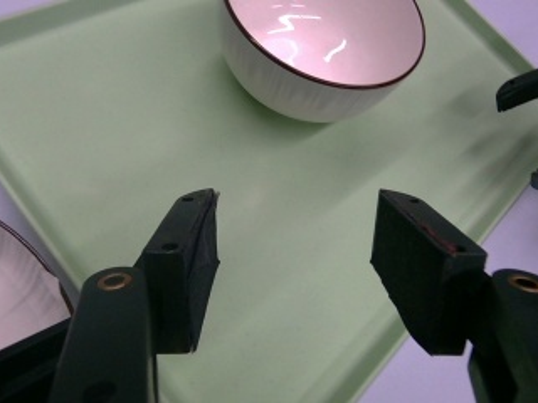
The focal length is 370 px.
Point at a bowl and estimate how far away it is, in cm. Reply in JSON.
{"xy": [321, 54], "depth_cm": 24.0}
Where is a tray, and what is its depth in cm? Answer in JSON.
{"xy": [108, 116], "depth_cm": 20.1}
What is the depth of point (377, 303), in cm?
20.5
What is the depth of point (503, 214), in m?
0.248
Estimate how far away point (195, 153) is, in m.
0.208
